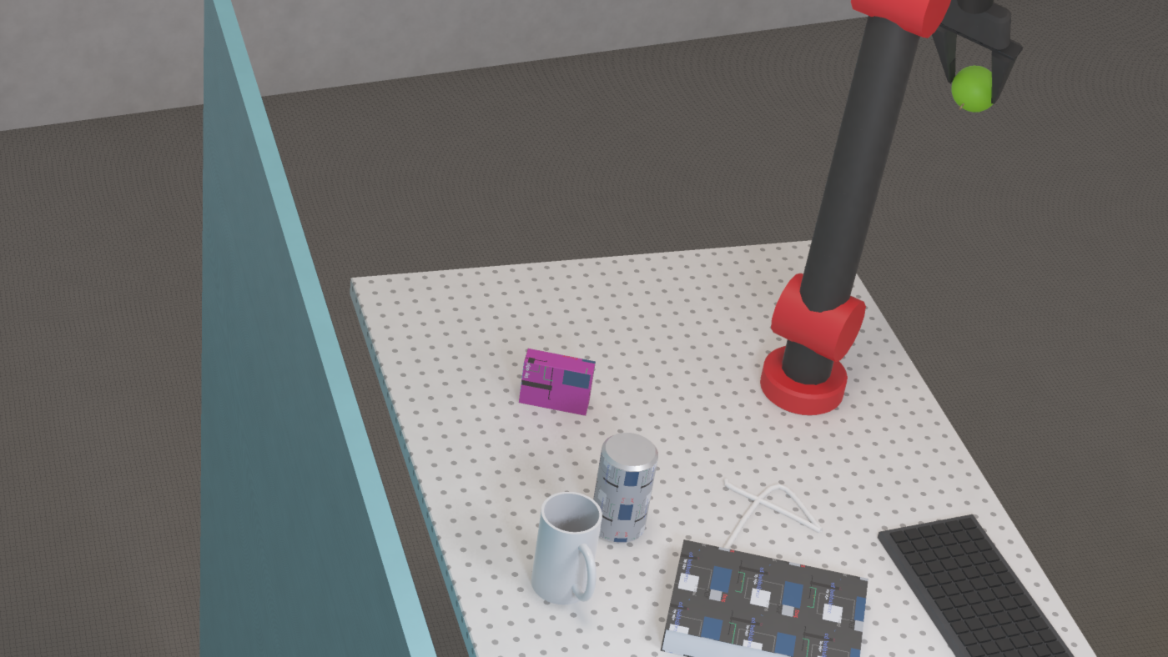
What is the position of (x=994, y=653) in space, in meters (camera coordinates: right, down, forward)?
(0.464, 0.368, 2.387)

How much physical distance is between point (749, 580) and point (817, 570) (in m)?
0.084

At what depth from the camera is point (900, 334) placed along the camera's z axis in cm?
439.7

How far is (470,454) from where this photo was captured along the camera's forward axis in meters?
2.570

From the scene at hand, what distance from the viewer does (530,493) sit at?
2528 mm

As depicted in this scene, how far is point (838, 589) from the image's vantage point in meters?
2.409

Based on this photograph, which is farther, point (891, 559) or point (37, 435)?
point (37, 435)

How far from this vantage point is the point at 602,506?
2.450 m

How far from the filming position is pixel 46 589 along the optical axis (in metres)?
3.556

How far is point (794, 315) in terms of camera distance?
2.639 metres

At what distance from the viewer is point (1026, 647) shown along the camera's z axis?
2.403m

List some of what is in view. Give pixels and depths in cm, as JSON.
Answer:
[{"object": "book", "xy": [761, 607], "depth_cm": 237.3}]

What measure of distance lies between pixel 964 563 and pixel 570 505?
19.13 inches

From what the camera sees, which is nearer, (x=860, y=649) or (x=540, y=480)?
(x=860, y=649)

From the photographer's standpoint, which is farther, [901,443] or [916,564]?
[901,443]

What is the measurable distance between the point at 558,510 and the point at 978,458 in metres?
1.902

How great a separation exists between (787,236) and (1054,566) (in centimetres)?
106.3

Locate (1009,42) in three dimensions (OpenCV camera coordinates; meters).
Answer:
(0.548, -0.369, 2.722)
